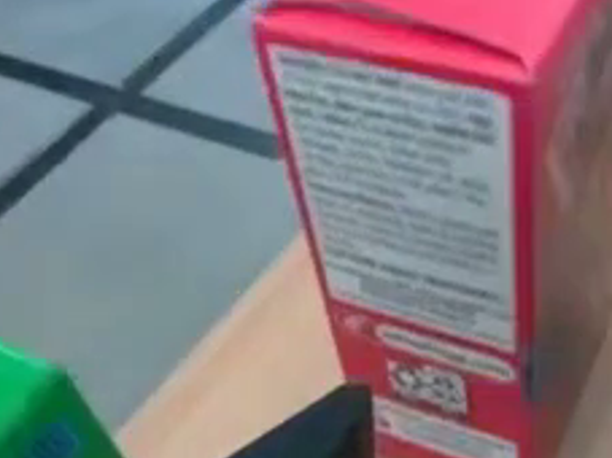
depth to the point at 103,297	166 centimetres
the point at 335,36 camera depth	13 centimetres
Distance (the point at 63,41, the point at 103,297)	93 centimetres
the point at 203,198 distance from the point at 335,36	169 centimetres
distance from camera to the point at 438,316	16 centimetres
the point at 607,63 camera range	15 centimetres
